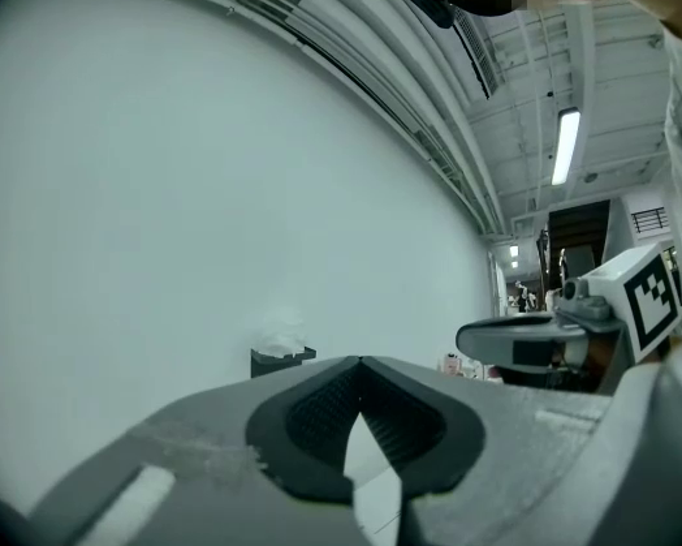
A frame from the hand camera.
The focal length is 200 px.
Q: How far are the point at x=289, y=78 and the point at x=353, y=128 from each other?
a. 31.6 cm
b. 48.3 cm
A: b
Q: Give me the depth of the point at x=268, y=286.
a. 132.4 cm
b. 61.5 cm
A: b
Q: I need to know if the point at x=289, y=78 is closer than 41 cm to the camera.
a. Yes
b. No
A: b
